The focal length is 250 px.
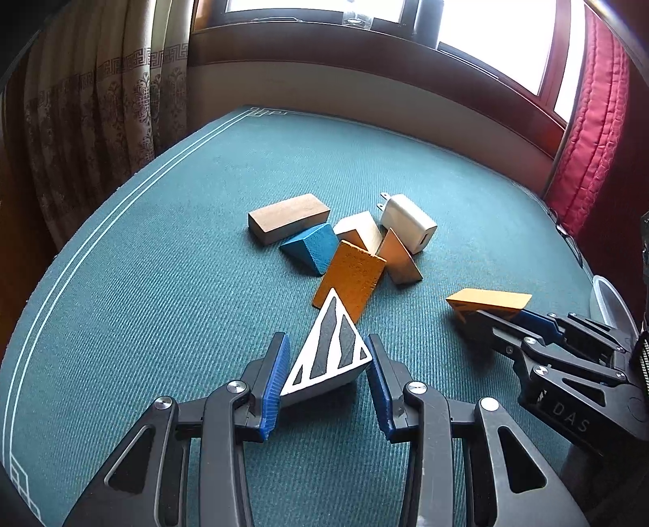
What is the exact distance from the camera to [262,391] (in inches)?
3.01

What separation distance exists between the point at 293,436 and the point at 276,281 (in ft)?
0.308

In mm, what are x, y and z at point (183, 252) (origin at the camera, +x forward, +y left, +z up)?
(159, 102, 16)

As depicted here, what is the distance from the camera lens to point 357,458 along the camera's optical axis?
0.313ft

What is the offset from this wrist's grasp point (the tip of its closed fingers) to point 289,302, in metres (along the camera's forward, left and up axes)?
(0.019, 0.021, 0.018)

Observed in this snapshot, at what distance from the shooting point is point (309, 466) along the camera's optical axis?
0.296ft

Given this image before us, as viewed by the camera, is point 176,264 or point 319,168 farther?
point 319,168

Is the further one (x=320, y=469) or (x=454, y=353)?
(x=454, y=353)

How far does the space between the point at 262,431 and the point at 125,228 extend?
202mm

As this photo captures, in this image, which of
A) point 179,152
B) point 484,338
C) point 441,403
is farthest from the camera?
point 179,152

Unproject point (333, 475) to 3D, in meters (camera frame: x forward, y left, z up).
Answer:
(0.088, -0.004, -0.093)

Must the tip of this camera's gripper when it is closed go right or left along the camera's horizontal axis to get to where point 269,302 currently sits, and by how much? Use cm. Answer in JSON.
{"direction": "left", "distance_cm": 3.3}

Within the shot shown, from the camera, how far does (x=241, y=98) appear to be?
49.1 cm

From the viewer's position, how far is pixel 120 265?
0.139 meters

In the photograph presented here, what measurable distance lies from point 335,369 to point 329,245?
0.313 ft

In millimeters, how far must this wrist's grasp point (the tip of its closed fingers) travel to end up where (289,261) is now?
64

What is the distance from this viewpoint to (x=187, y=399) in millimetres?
99

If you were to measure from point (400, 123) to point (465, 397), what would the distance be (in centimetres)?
58.2

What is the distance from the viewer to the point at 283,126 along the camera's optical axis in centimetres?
36.8

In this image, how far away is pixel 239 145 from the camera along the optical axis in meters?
0.293

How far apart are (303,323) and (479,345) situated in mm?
125

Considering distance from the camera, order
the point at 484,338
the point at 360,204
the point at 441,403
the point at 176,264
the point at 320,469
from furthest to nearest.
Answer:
the point at 360,204, the point at 176,264, the point at 484,338, the point at 320,469, the point at 441,403

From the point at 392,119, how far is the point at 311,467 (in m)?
0.631

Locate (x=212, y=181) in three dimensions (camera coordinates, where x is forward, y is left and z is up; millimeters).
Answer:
(225, 114, 96)

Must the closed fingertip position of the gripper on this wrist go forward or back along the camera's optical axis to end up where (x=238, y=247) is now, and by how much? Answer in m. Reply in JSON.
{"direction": "forward", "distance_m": 0.041}

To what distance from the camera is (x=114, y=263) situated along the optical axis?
0.139 meters

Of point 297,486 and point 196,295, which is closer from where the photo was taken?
point 297,486
